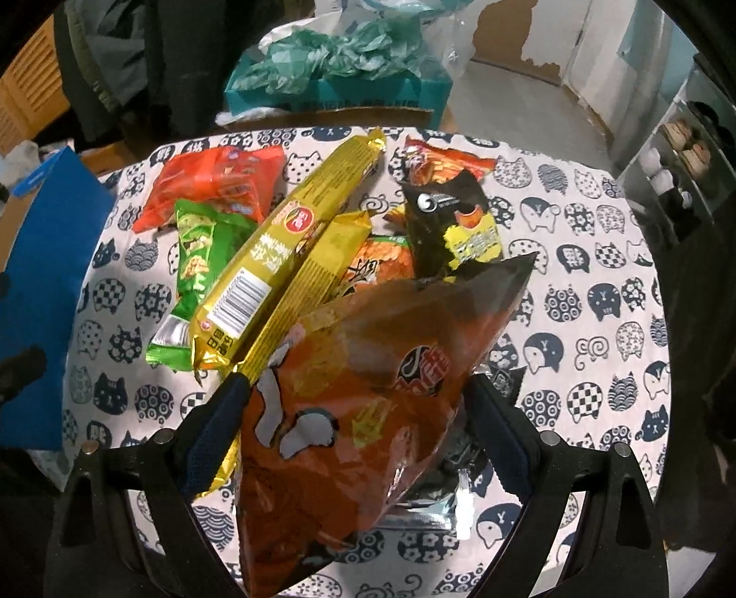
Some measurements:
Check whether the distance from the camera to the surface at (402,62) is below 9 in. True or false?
false
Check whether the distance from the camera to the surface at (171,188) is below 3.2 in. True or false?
false
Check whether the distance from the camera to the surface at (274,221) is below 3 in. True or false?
false
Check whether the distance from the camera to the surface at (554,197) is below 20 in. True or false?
true
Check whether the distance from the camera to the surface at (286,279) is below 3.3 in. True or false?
false
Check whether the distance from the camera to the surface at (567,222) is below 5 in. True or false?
false
